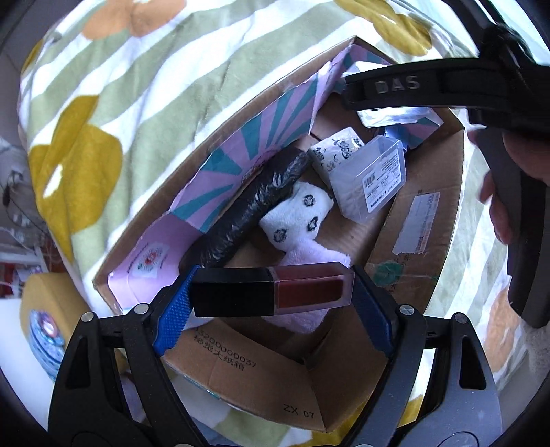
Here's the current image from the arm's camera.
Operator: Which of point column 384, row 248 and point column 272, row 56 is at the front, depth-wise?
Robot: point column 384, row 248
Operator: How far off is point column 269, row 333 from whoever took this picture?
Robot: ~176mm
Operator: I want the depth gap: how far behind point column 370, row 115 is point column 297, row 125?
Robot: ~76mm
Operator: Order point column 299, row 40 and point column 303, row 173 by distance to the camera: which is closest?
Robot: point column 303, row 173
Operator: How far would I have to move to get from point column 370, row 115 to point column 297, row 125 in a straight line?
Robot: ~88mm
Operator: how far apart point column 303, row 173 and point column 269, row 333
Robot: ~156mm
